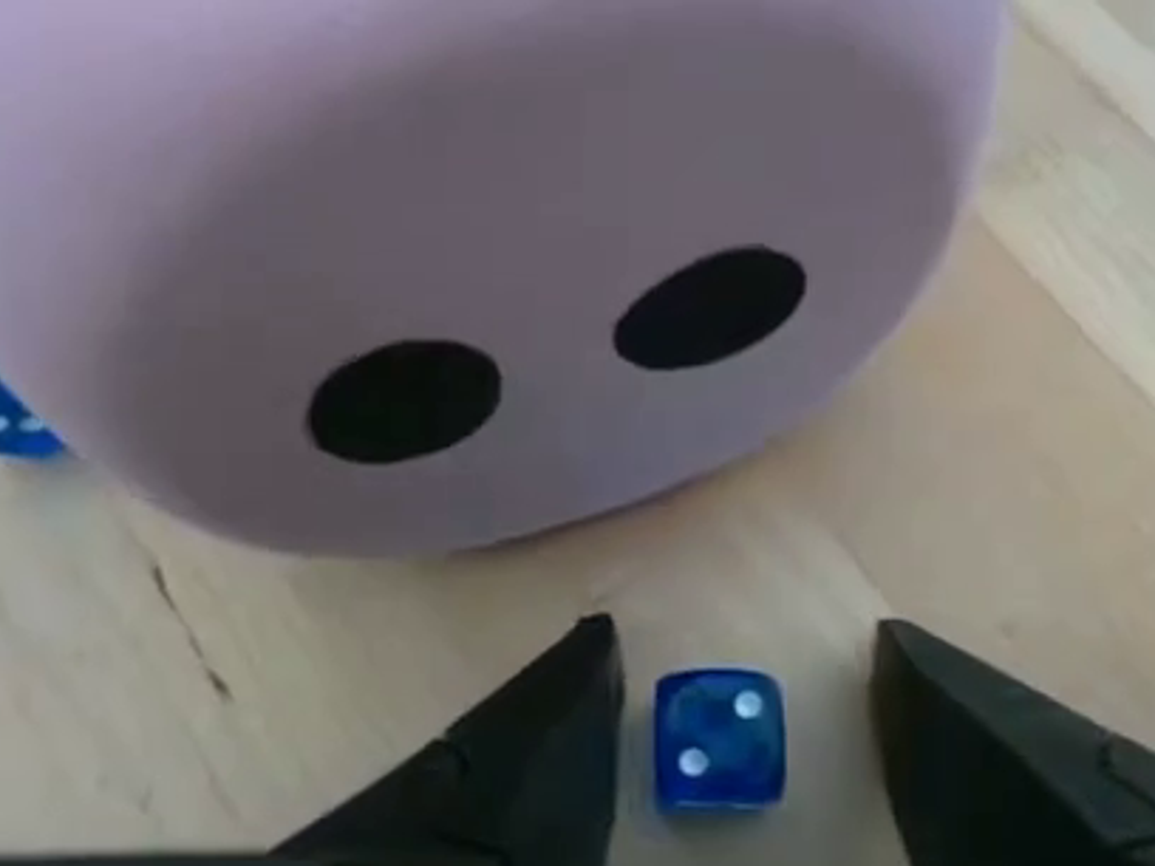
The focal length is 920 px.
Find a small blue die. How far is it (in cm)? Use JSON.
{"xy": [717, 742], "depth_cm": 9.7}
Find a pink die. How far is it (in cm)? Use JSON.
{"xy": [394, 230], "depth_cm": 5.4}
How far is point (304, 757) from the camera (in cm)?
10.1
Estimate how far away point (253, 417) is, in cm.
6.5
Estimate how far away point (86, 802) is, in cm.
9.9
